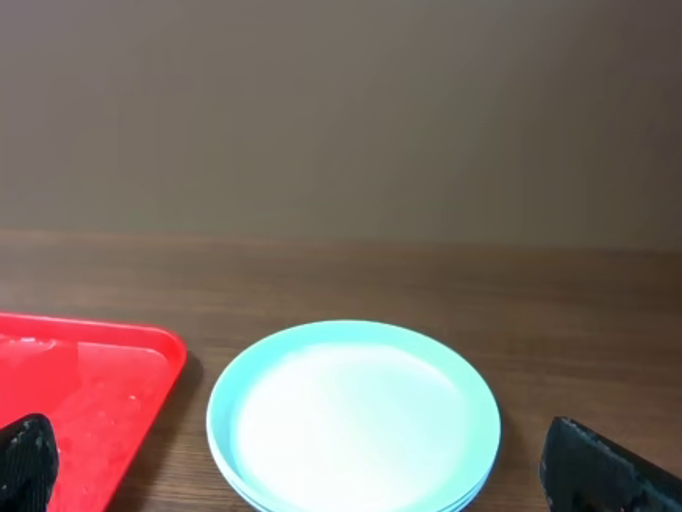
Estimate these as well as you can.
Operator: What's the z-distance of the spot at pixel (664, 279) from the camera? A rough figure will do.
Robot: Roughly 0.57 m.
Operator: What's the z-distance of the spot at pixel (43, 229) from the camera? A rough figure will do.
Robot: Roughly 0.63 m.
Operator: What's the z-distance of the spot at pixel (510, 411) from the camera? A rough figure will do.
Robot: Roughly 0.37 m.
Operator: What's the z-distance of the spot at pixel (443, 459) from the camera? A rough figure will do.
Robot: Roughly 0.31 m.
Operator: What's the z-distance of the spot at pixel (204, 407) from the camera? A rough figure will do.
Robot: Roughly 0.36 m.
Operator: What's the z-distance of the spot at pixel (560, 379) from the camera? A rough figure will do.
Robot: Roughly 0.41 m.
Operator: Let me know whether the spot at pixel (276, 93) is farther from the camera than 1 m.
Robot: No.
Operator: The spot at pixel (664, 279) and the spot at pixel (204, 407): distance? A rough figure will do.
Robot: Roughly 0.49 m.
